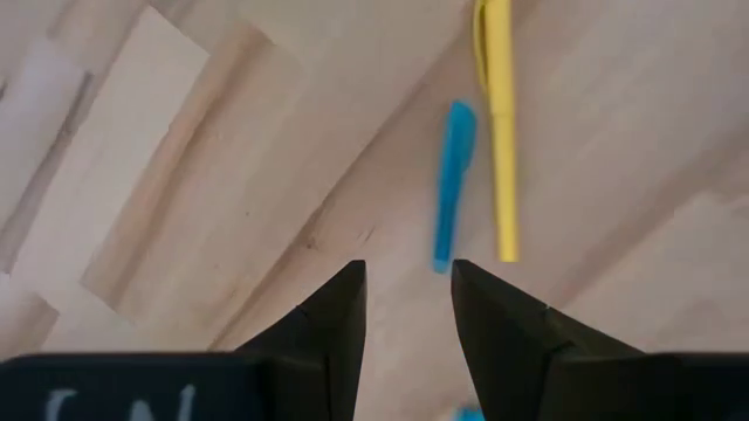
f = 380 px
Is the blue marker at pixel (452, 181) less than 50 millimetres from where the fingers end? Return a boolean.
false
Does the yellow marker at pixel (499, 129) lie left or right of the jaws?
right
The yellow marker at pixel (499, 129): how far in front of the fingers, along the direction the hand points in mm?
95 millimetres
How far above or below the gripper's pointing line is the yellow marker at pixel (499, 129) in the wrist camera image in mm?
up by 31 millimetres
